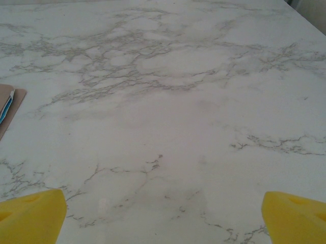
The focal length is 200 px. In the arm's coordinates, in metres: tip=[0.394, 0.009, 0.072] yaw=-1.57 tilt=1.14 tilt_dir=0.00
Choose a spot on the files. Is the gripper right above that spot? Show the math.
Files: at (5, 107)
Going straight down, the gripper lands at: (164, 230)
Offset right in the picture ≈ -0.163 m
Offset up in the picture ≈ 0.109 m
Picture right, in the arm's axes = (cos(yaw), sin(yaw)) = (cos(-1.57), sin(-1.57)) = (0.001, -1.000)
Picture up, in the arm's axes = (-sin(yaw), cos(yaw)) = (1.000, 0.001)
Move = offset right × picture right + offset up × picture up = -0.163 × (0.001, -1.000) + 0.109 × (1.000, 0.001) = (0.109, 0.163) m
Goal = tip + move = (0.394, 0.009) + (0.109, 0.163) = (0.503, 0.172) m
Length of the move = √(0.109² + 0.163²) = 0.196 m
Lined up (within 0.02 m)? 0.196 ≥ 0.02, so no
